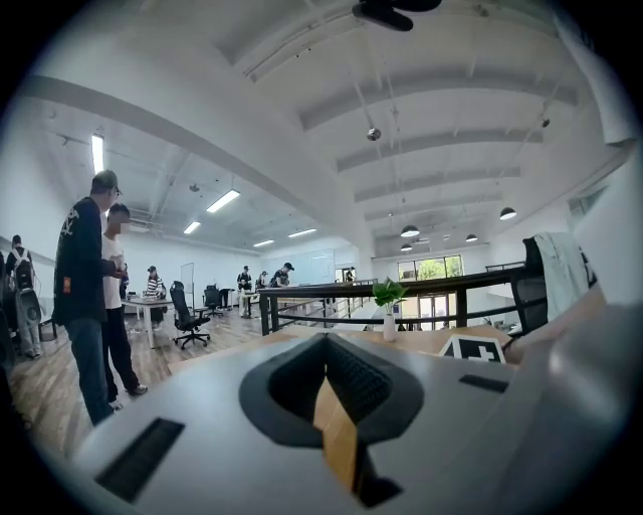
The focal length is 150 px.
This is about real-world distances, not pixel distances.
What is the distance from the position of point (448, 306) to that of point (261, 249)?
25.149 ft

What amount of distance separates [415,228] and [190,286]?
6.591 m

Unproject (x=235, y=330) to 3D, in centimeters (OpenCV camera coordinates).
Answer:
(-194.9, 165.9, 299.1)

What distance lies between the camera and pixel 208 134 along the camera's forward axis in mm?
855

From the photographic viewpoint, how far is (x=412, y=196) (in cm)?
438.3

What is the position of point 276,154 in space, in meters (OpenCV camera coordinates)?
(-0.544, -1.268, 1.607)

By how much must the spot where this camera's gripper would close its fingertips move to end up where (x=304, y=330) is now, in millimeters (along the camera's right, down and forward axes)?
(-119, 443, 861)

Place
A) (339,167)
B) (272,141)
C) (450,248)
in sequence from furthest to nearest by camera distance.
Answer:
1. (450,248)
2. (339,167)
3. (272,141)

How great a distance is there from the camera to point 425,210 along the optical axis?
475.0cm

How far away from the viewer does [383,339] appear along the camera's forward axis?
0.682 meters

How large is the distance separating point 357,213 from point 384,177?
1.453 metres

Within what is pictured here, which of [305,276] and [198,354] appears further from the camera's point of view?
[305,276]

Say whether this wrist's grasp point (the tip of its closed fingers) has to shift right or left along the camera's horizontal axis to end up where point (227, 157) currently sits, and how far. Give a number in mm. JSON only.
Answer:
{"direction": "left", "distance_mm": 848}

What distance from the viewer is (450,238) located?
5.313m

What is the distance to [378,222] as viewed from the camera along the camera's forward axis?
19.521 ft

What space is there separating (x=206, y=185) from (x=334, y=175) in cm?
332.3

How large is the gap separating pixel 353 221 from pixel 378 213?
1.913 meters

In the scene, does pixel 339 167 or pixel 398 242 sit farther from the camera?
pixel 398 242

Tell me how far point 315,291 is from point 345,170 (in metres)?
3.226

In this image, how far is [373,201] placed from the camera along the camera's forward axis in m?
4.792

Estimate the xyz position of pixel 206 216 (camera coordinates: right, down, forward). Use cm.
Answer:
(-415.4, -148.6, 462.4)

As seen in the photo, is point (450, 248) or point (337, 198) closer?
point (337, 198)

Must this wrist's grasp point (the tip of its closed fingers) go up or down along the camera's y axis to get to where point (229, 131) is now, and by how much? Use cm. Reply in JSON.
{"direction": "up", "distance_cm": 122.2}

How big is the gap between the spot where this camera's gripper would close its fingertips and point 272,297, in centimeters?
130.8

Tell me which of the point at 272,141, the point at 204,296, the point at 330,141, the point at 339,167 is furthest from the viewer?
the point at 204,296

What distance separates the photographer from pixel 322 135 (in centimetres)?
242.8

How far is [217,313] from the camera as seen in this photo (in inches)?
177.84
